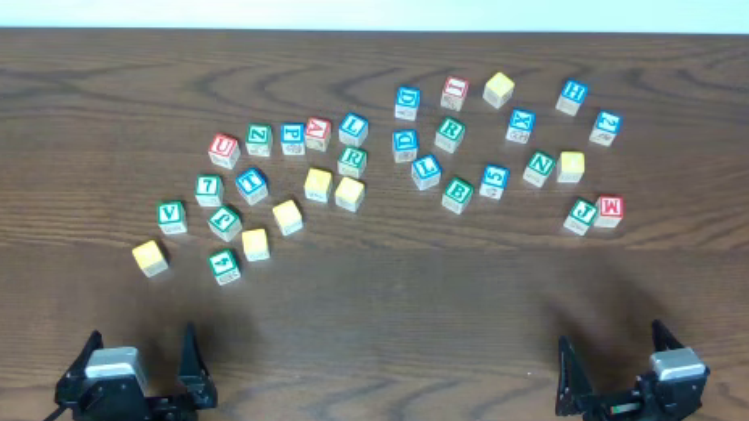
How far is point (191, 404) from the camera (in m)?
0.73
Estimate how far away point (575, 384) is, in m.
0.70
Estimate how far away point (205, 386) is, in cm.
71.1
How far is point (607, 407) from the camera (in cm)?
68.9
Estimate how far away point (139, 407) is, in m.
0.68
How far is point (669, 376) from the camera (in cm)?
76.1
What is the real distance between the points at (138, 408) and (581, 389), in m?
0.42
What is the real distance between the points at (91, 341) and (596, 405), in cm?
49.9
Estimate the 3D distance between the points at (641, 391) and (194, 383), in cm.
42.5
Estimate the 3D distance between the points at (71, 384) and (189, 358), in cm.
11.1
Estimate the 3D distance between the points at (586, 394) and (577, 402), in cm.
1.2
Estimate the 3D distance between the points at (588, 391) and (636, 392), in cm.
4.6
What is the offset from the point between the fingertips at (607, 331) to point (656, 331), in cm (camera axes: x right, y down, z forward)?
4.9, 0.0, -0.3
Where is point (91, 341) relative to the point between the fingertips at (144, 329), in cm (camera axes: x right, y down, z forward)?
-4.8, 1.0, -1.8
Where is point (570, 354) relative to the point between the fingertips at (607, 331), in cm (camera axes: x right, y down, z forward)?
-4.7, 2.1, -3.0
